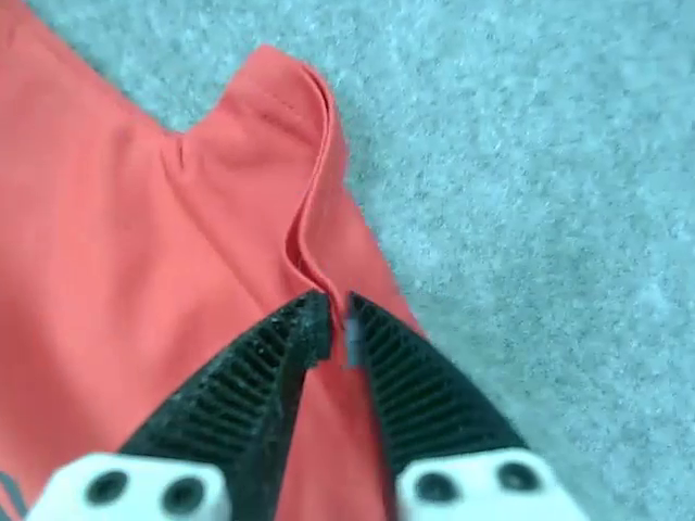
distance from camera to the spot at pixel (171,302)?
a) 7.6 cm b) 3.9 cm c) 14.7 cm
c)
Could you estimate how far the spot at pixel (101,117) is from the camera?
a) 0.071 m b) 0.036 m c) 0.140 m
c)
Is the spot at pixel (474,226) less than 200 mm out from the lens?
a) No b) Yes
b)
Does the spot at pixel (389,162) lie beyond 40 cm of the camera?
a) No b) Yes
a)
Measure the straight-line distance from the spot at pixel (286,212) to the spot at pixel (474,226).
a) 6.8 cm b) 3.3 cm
a)
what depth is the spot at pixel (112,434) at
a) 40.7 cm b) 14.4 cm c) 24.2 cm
b)
